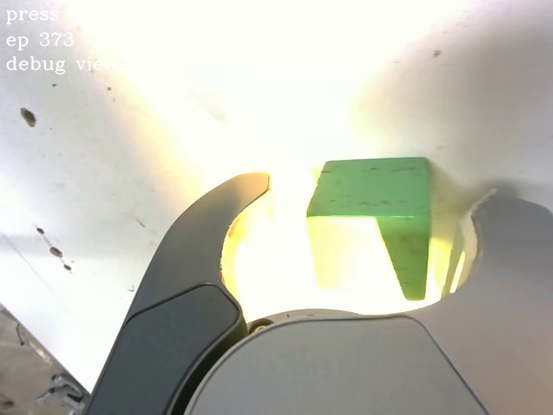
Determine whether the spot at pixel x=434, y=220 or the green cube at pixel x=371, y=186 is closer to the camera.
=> The green cube at pixel x=371, y=186.
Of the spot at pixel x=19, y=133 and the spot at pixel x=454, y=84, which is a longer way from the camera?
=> The spot at pixel x=19, y=133.
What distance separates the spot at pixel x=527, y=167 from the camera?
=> 4.8 inches.
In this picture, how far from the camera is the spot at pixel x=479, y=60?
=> 4.3 inches.
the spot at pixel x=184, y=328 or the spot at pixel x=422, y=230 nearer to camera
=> The spot at pixel x=184, y=328.
